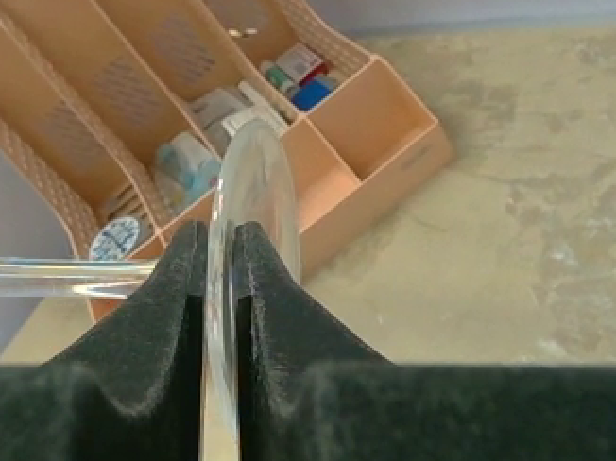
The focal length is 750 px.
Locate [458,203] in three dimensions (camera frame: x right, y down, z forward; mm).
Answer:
(120, -23, 615)

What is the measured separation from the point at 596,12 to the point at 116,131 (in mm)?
500

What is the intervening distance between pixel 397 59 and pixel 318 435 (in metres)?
0.770

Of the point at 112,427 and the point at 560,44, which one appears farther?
the point at 560,44

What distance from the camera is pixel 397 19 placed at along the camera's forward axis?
83.2cm

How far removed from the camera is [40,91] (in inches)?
29.55

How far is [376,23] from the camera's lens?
2.808ft

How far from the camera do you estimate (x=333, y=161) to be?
0.657m

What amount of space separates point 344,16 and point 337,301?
40.3 cm

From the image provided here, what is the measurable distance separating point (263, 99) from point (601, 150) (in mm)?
357

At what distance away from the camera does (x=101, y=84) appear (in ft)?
2.562

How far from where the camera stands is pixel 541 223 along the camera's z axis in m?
0.563

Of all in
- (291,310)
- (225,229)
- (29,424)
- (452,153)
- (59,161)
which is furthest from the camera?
(59,161)

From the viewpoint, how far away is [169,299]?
101 millimetres

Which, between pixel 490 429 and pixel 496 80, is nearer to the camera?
pixel 490 429

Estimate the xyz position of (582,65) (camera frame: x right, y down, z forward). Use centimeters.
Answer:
(23.1, -14.0, 64.1)

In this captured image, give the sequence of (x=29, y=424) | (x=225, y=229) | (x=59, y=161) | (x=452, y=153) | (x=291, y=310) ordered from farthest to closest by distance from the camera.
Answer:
(x=59, y=161), (x=452, y=153), (x=225, y=229), (x=291, y=310), (x=29, y=424)

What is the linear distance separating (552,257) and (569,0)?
28.5cm

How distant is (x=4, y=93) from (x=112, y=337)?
729mm

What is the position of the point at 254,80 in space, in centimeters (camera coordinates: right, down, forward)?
(-5.8, -16.1, 78.3)

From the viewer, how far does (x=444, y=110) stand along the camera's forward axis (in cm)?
69.0

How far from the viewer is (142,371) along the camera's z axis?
7.6 centimetres

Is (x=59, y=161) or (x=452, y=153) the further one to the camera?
(x=59, y=161)
